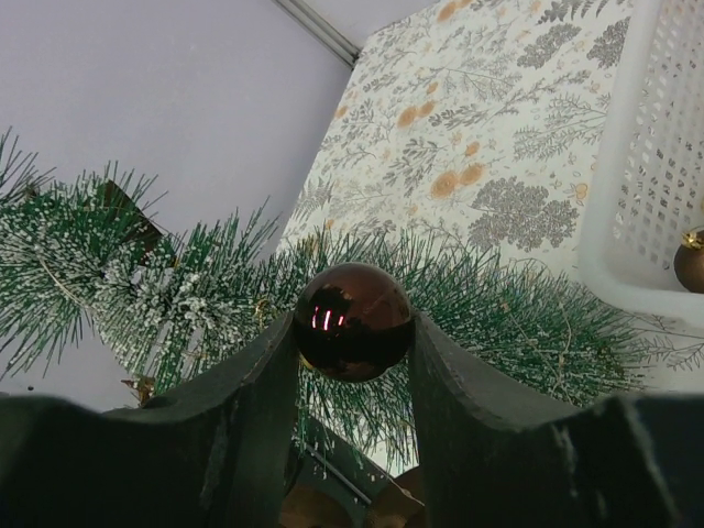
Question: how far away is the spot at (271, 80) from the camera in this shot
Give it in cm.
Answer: 87.2 centimetres

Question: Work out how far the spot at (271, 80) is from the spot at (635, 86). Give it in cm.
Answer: 73.4 centimetres

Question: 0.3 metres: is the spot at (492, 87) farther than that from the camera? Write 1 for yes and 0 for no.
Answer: 1

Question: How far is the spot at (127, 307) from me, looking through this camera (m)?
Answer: 0.158 metres

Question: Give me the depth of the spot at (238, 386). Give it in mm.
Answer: 81 millimetres

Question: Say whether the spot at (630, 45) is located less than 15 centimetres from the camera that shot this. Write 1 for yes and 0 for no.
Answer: 0

